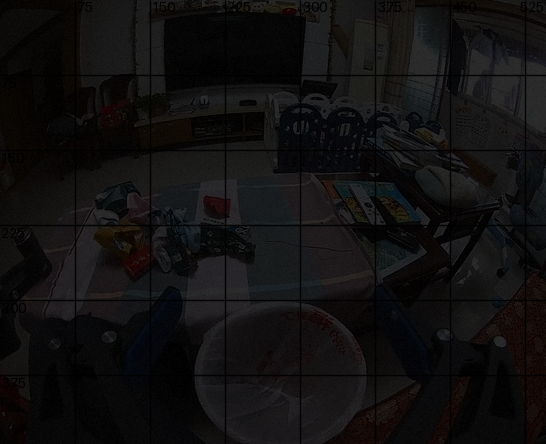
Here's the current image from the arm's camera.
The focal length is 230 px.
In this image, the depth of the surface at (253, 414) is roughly 32 cm.
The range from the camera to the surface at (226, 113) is 225 cm.
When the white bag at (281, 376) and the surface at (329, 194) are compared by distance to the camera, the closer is the white bag at (281, 376).
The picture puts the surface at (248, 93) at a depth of 253 cm.
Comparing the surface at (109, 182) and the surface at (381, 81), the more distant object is the surface at (381, 81).
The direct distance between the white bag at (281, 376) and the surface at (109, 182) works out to 225 cm.
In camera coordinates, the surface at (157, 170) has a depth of 198 cm.
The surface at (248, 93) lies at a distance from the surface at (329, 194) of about 239 cm.
